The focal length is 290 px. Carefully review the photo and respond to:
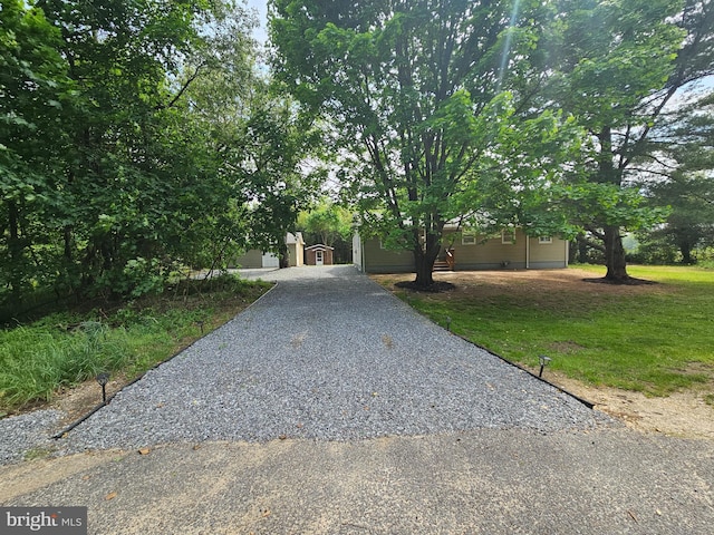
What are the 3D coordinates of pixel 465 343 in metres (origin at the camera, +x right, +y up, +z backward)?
(1.73, -1.22, -4.62)

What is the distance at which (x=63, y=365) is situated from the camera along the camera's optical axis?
3.42 m

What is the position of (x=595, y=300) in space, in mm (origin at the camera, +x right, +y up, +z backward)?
(6516, -900, -7945)

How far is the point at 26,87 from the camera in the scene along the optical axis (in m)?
4.68

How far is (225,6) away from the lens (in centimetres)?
913

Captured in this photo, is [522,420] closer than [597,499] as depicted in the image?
No

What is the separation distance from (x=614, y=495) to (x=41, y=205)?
7.89 m

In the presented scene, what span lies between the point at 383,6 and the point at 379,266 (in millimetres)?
10597

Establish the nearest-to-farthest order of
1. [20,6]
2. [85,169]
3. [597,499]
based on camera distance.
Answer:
[597,499], [20,6], [85,169]

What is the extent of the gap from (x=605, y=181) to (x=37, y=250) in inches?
613

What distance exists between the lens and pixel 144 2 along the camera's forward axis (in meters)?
6.07

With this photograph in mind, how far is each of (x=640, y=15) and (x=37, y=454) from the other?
12.0m

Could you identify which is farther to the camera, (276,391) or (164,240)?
(164,240)

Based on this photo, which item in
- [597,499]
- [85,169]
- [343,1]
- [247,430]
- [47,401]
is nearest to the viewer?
[597,499]

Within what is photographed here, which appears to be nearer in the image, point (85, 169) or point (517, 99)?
point (85, 169)

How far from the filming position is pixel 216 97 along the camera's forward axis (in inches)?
426

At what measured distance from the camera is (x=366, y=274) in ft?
50.2

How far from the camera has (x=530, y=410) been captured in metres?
2.70

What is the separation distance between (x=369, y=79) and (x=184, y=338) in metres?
8.05

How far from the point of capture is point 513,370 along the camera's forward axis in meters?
3.59

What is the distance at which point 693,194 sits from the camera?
876 cm

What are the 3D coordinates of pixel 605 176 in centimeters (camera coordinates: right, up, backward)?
(776, 284, -908)

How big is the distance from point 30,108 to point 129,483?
6.19 m
